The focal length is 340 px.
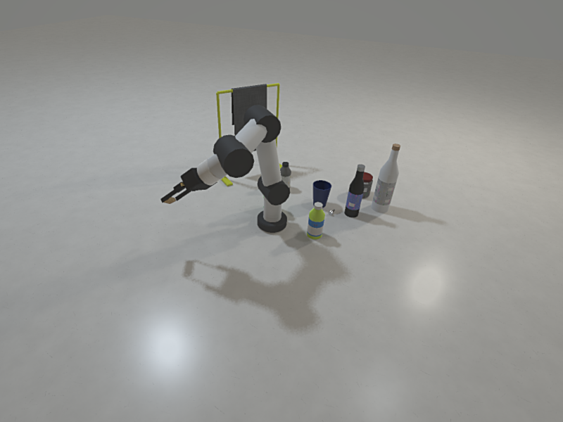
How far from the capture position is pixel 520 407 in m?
0.834

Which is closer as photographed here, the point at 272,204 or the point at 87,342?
the point at 87,342

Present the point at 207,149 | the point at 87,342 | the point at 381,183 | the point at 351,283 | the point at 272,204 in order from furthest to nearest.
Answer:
1. the point at 207,149
2. the point at 381,183
3. the point at 272,204
4. the point at 351,283
5. the point at 87,342

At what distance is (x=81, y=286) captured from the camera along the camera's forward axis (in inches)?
42.05

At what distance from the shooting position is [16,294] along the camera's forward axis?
1.032m

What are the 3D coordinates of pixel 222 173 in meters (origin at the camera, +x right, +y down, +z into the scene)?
(-0.171, -0.109, 0.987)

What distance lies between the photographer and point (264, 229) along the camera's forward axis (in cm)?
132.4

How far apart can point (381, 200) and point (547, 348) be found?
0.723 m

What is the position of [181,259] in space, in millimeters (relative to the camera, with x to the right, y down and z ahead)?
(-350, 168, 1187)

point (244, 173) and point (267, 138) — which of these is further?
point (267, 138)

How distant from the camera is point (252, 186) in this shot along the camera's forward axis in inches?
62.74

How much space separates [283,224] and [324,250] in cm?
18.9

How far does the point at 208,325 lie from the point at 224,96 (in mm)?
2064

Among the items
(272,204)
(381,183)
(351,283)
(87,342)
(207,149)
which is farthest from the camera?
(207,149)

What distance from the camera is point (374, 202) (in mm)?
1467

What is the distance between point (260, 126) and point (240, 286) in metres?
0.511

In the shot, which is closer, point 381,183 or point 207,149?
point 381,183

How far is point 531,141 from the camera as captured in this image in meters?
2.215

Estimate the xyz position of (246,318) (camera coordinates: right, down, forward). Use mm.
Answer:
(-103, 317, 1004)

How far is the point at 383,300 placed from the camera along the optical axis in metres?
1.083

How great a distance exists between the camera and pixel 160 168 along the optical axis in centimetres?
168.8

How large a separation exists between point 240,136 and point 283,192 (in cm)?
31.6

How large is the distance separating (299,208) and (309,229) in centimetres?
19.5
